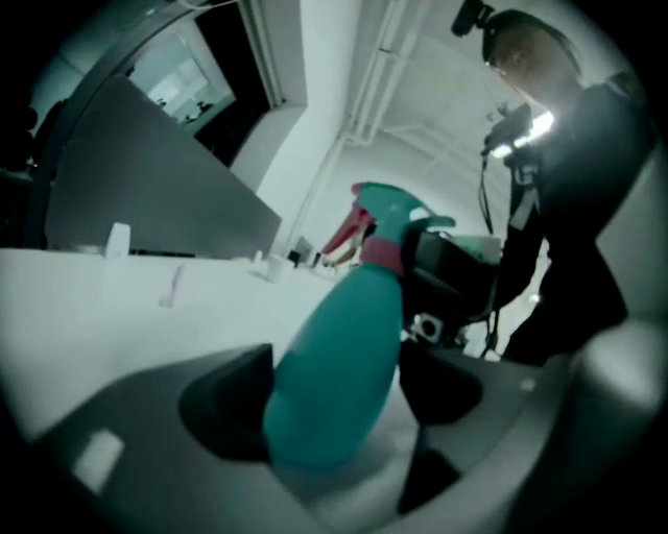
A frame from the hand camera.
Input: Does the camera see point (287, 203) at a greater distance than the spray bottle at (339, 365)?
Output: yep
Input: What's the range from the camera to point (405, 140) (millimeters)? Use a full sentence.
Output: Measured from the camera, point (405, 140) is 2123 mm away.
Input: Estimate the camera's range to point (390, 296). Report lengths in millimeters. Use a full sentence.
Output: The z-distance from the camera to point (390, 296) is 79 mm.
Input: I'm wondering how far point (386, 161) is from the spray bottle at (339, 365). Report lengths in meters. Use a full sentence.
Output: The segment joining the spray bottle at (339, 365) and point (386, 161) has a length of 2.902 m.
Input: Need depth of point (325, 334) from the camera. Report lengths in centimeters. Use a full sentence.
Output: From the lens, point (325, 334) is about 7.0 cm away.
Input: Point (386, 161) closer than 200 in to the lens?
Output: yep
